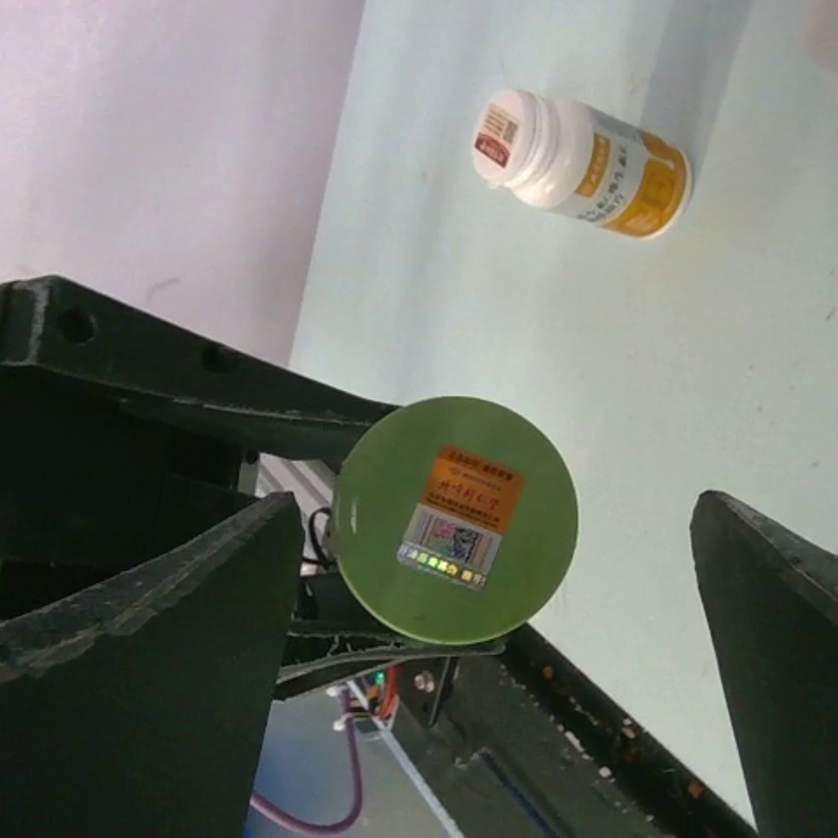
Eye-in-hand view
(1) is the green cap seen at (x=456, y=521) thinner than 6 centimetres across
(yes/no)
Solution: Yes
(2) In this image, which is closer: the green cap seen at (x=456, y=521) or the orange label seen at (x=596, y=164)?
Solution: The green cap
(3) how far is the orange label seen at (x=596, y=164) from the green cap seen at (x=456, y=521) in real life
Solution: 0.231 metres
